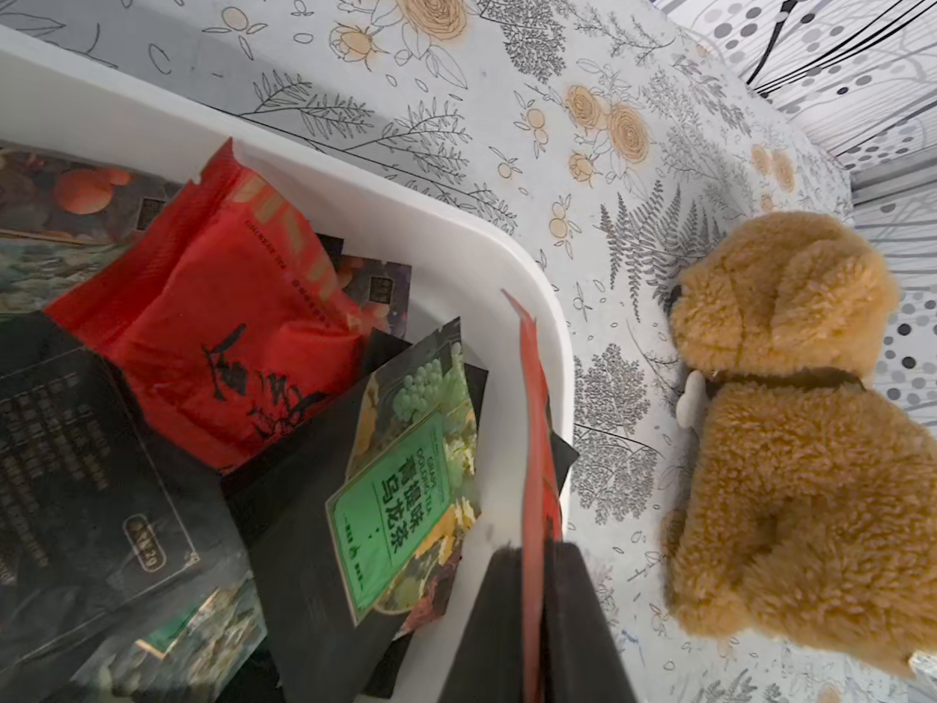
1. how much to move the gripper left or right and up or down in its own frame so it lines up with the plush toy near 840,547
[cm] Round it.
In gripper coordinates, pointing the fingers straight at the plush toy near 840,547 calls for a shift of 15 centimeters to the right and 12 centimeters down.
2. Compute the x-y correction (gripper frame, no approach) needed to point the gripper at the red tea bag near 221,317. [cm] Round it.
Aligning the claw with the red tea bag near 221,317 in gripper coordinates takes 7 centimeters to the left and 3 centimeters up.
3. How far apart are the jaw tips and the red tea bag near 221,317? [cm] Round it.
Distance is 9 centimeters.
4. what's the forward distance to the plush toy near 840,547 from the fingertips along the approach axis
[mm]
The plush toy near 840,547 is 95 millimeters ahead.
